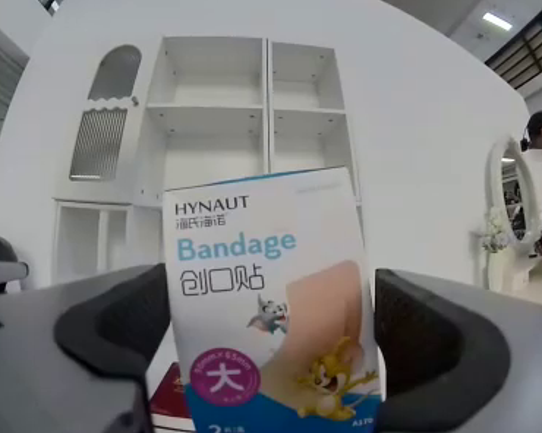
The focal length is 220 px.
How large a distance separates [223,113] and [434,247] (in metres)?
1.083

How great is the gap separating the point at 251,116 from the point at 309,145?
1.030 feet

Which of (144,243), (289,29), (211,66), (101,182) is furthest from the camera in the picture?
(289,29)

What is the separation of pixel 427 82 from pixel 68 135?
5.691 ft

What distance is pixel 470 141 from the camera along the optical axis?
0.971 meters

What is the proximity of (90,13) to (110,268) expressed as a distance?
64.29 inches

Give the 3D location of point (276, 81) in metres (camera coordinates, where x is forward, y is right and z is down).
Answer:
(0.897, 0.024, -0.624)

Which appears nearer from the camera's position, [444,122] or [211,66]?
[211,66]

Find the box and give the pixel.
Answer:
(271, 310)

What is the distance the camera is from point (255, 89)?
0.888 meters

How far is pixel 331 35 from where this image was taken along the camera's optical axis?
3.064ft

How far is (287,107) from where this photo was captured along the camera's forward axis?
652 millimetres

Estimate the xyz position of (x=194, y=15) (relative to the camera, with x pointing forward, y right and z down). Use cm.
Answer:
(88.4, -45.1, -111.0)

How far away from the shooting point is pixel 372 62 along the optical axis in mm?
941

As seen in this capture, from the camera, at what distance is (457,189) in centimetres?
94.4

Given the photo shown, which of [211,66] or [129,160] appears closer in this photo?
[129,160]

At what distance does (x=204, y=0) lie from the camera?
2.944 feet

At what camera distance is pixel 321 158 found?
90.6 cm
